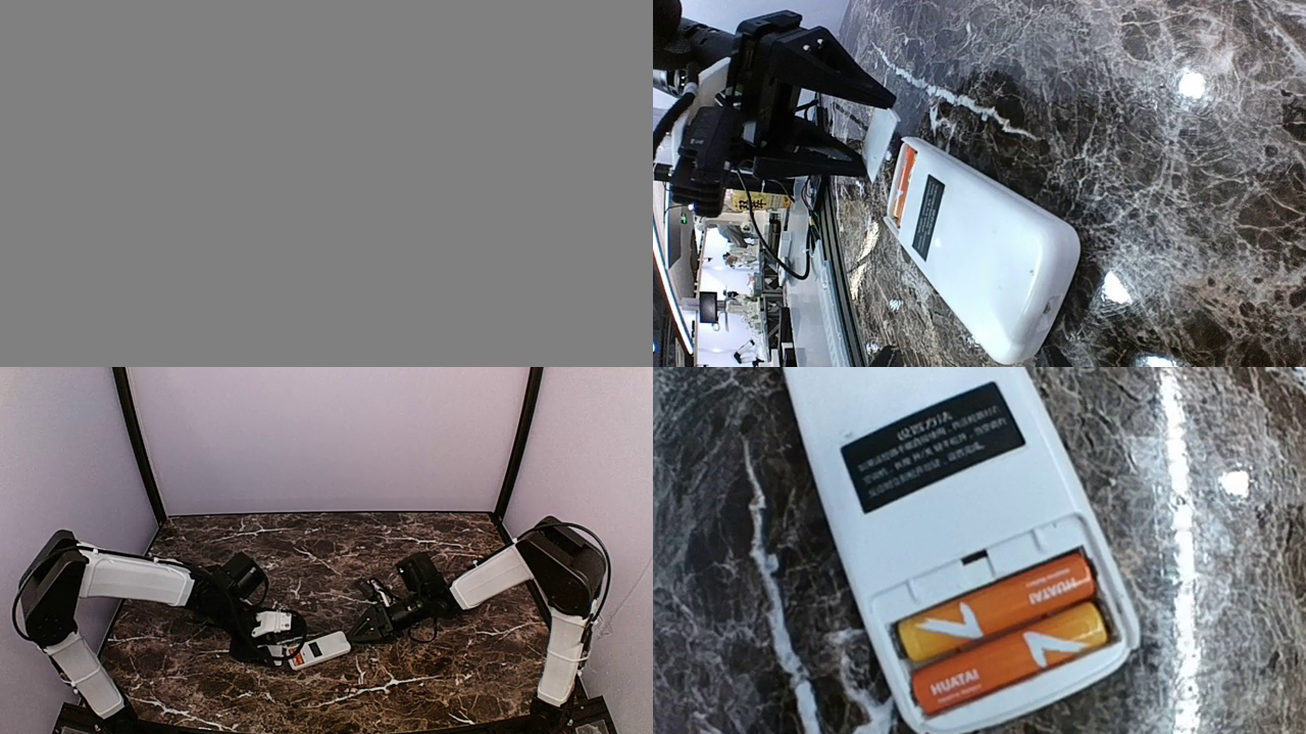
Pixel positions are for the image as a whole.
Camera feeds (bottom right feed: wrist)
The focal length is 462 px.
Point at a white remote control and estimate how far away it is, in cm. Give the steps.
Position in the image: (934, 474)
Endpoints: (832, 526), (1059, 437)
Apparent size = √((1059 − 832)² + (526 − 437)²) = 244 px
True size ≈ 5.2 cm
Distance = focal length × true size / apparent size = 462 × 5.2 / 244 = 9.8 cm
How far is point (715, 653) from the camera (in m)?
0.109
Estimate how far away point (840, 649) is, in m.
0.109
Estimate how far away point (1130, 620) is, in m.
0.094
